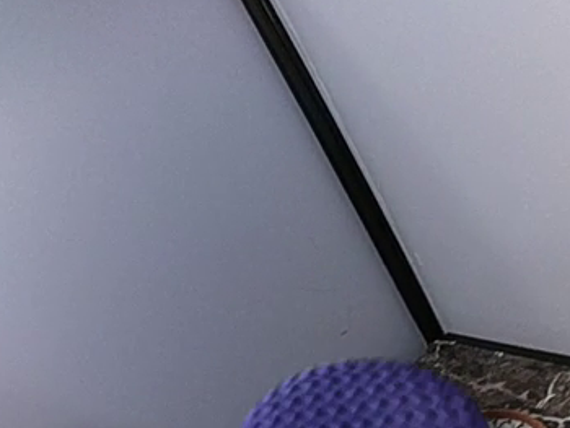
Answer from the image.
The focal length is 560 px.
How far is the spot at pixel (526, 349) from me, looking through this camera? Round it. Answer: roughly 82 centimeters
How far is it from the spot at pixel (375, 106) over to the spot at pixel (526, 349)? Round it. Answer: roughly 46 centimeters
Estimate, in the real 3D scene, the distance from the spot at pixel (486, 283) to the spot at pixel (282, 155). Round it. Answer: roughly 38 centimeters
Find the real distance, not the image one, between the spot at pixel (199, 366) and the spot at pixel (212, 368). Round it. Answer: roughly 2 centimeters
